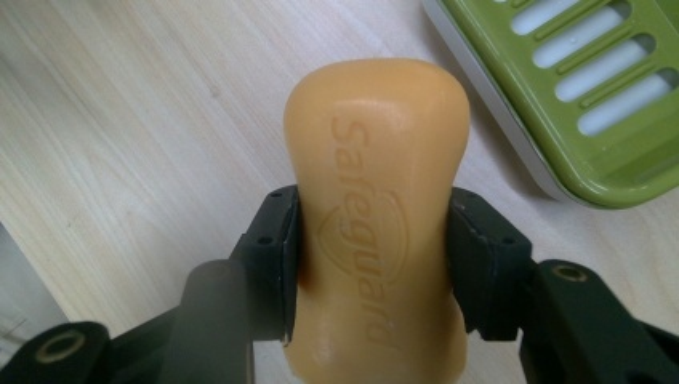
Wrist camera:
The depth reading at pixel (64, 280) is 20 cm.
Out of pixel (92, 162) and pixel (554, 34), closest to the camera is pixel (554, 34).
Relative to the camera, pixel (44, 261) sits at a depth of 20 cm.
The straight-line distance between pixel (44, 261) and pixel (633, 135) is 31 cm.
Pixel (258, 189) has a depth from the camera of 18 cm.
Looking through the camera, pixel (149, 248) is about 19 cm away.
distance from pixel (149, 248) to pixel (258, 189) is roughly 7 cm
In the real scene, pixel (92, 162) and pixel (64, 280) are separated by 7 cm, point to point.
